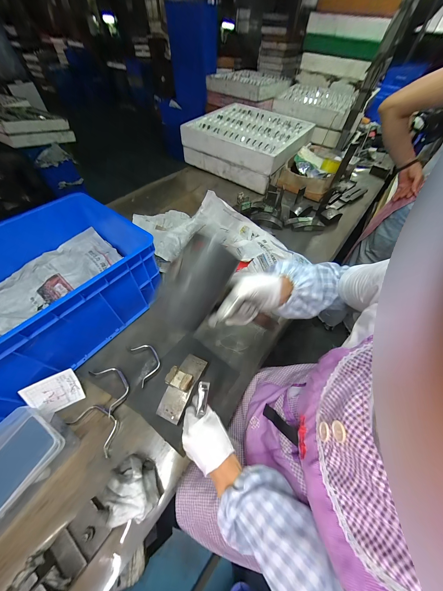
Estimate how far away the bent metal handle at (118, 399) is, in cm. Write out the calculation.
Edge pixels: (91, 371), (112, 414)
True span ≈ 11.0 cm
Apparent span = √((112 − 91)² + (414 − 371)²) = 48 px
Focal length ≈ 200 px
Depth = focal length × true span ÷ apparent span = 200 × 11.0 ÷ 48 = 45.8 cm
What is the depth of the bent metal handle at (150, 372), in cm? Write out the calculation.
Edge pixels: (130, 348), (142, 388)
True span ≈ 10.5 cm
Apparent span = √((142 − 130)² + (388 − 348)²) = 42 px
Depth = focal length × true span ÷ apparent span = 200 × 10.5 ÷ 42 = 50.0 cm
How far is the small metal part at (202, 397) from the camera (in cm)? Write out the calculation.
Edge pixels: (204, 381), (199, 417)
True span ≈ 6.7 cm
Apparent span = √((204 − 199)² + (417 − 381)²) = 36 px
Depth = focal length × true span ÷ apparent span = 200 × 6.7 ÷ 36 = 37.2 cm
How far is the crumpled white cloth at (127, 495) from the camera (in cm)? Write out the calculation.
Edge pixels: (137, 453), (137, 523)
True span ≈ 12.4 cm
Apparent span = 523 − 453 = 70 px
Depth = focal length × true span ÷ apparent span = 200 × 12.4 ÷ 70 = 35.4 cm
